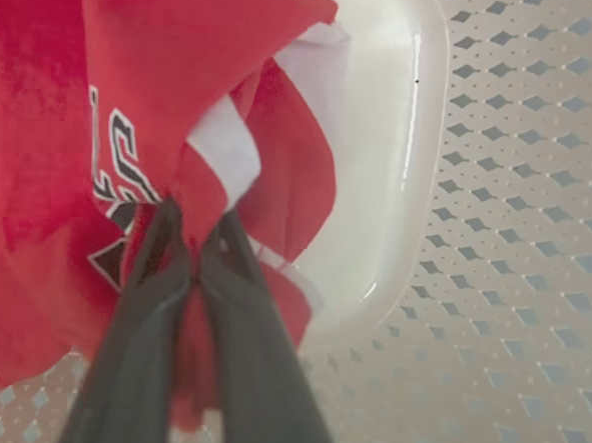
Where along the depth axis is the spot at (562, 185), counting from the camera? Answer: 19.4 centimeters
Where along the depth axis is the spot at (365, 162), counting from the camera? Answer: 24.4 centimeters
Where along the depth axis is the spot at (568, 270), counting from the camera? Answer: 18.9 centimeters
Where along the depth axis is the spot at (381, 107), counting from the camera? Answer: 24.1 centimeters
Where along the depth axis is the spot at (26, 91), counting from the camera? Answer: 14.7 centimeters
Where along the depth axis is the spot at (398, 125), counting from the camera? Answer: 24.4 centimeters
